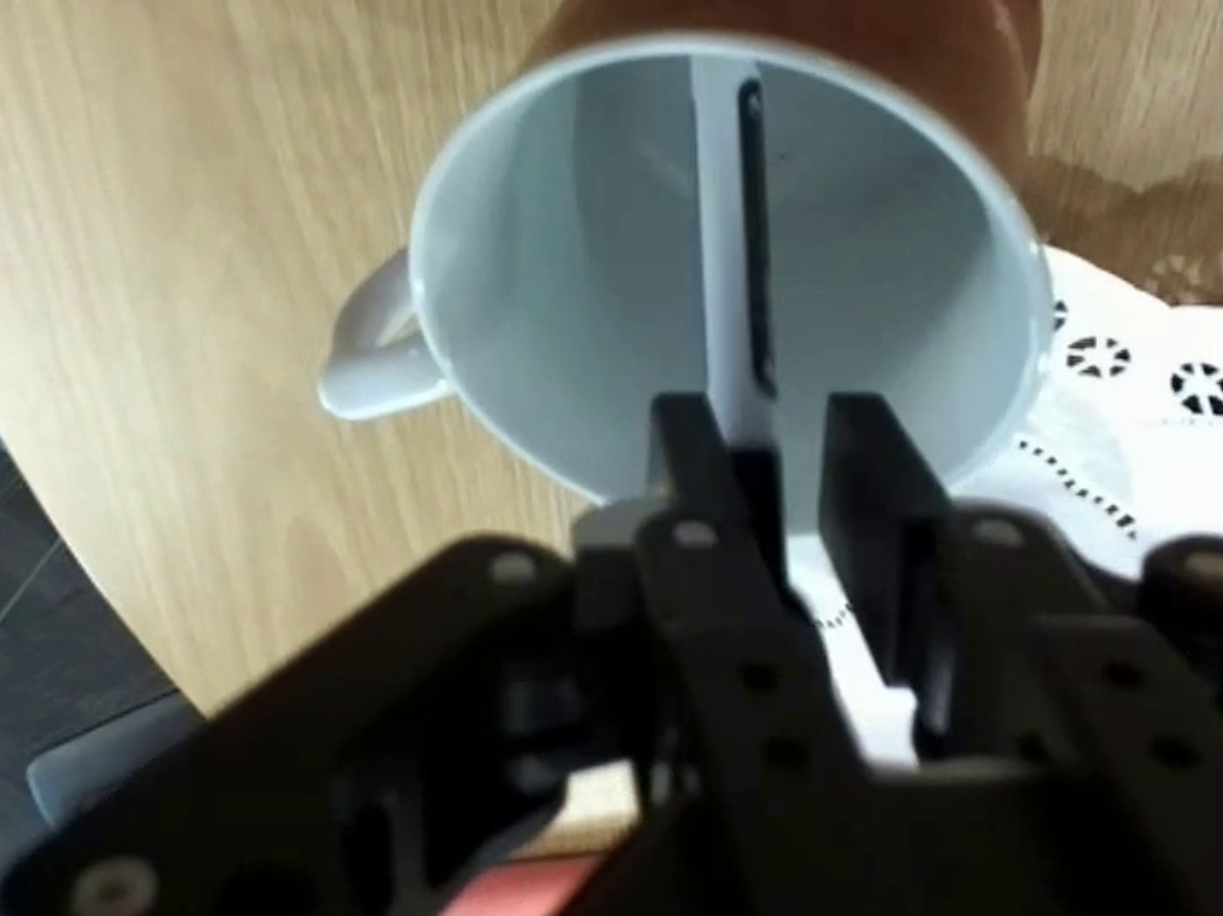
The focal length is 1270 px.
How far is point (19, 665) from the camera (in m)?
2.181
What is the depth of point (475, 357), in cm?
21.1
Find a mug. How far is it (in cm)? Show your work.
Location: (802, 12)
Opposite edges: (509, 82), (1042, 256)
Span in pixels = √((1042 - 509)² + (256 - 82)²) = 561 px
Real span ≈ 7.3 cm
Distance = focal length · real span / span in pixels = 1270 · 7.3 / 561 = 16.5 cm
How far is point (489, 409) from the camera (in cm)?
21.1
